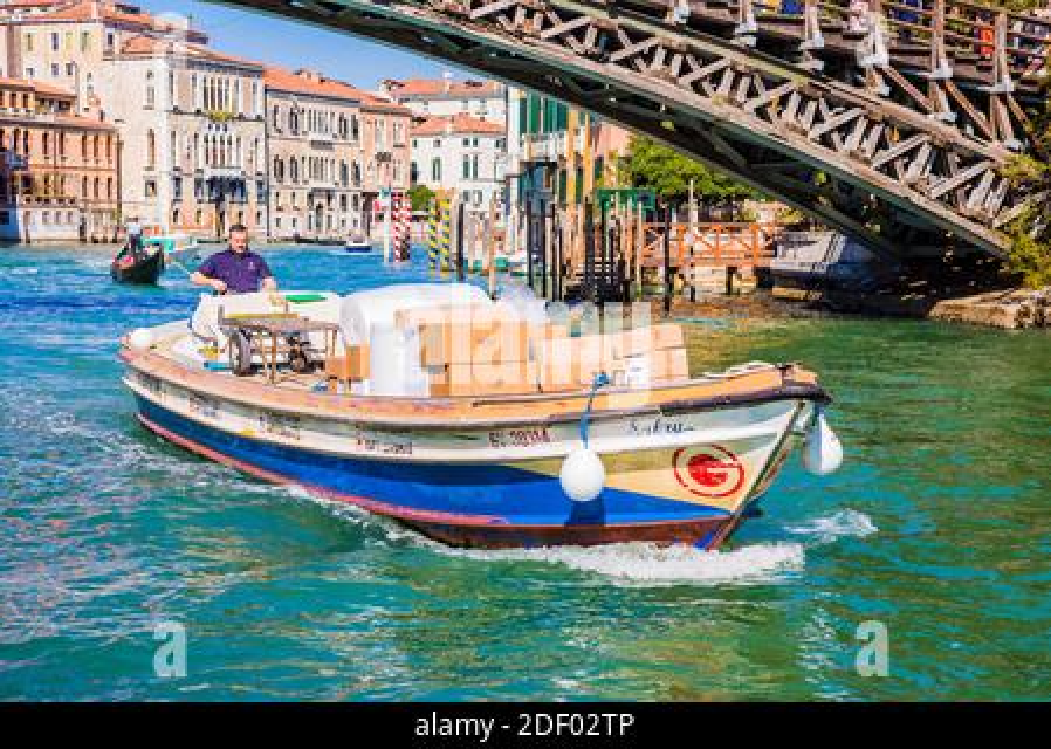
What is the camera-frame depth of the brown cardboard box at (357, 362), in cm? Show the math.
Edge pixels: (357, 345), (357, 379)
Real span parallel to the image plane ~ 18.2 cm
Apparent span = 379 - 345 = 34 px
Focal length ~ 1730 px
Distance from the camera = focal length * real span / apparent span = 1730 * 18.2 / 34 = 926.1 cm
